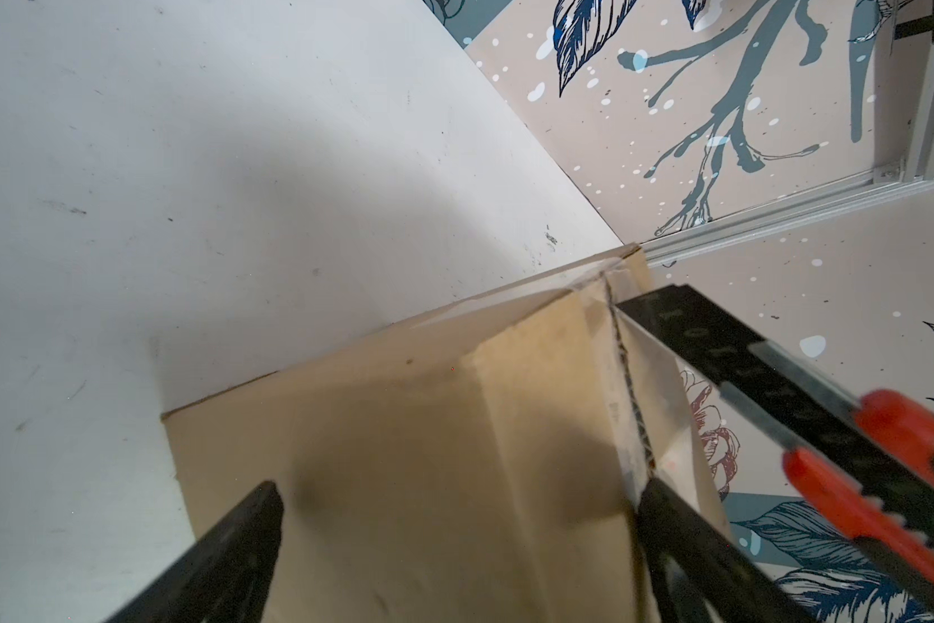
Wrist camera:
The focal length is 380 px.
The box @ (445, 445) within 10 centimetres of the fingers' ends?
Yes
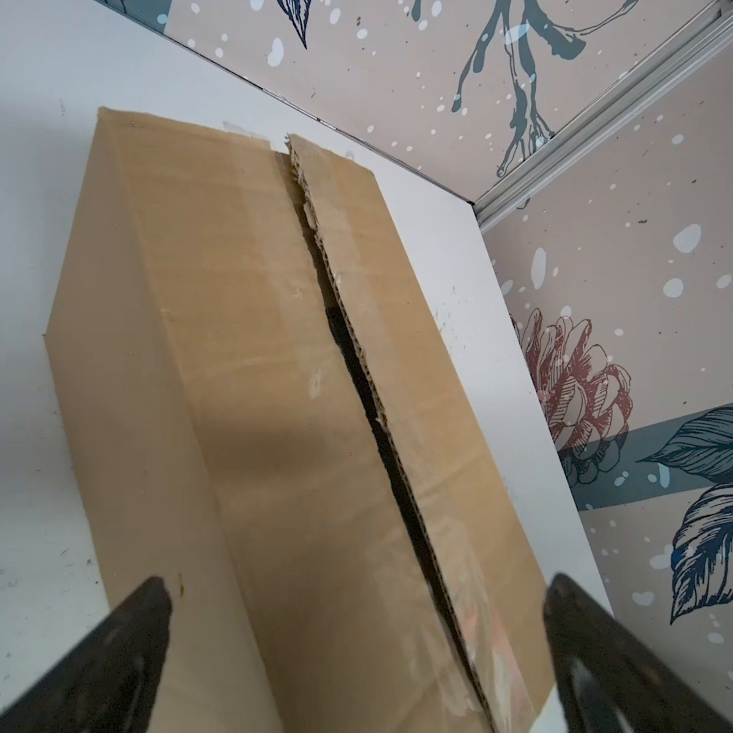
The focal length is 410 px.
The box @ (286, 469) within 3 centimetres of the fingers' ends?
No
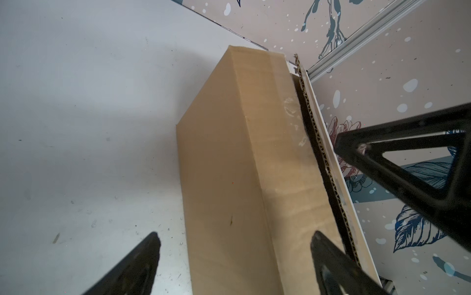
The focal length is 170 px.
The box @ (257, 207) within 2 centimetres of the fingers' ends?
No
